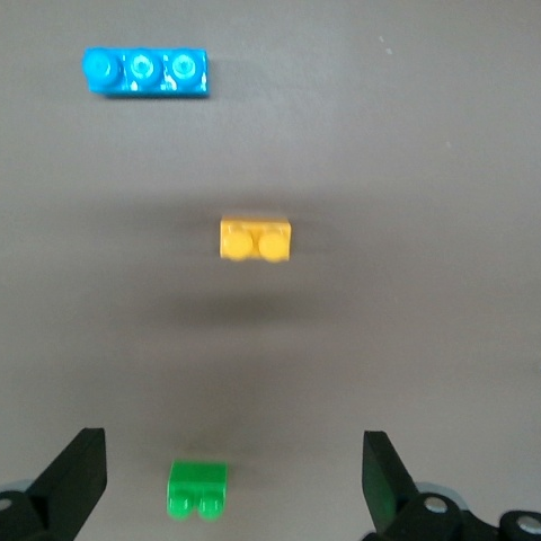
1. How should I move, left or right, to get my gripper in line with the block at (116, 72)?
left
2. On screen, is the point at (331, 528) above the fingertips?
no
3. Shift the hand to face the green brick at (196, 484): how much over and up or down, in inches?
left 2.5 inches, down 7.4 inches
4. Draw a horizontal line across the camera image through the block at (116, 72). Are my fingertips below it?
yes
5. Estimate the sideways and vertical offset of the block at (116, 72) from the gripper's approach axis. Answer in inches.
left 4.1 inches, up 8.0 inches
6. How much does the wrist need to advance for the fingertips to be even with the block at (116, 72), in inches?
approx. 7.4 inches
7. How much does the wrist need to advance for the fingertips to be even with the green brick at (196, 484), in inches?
approx. 11.3 inches
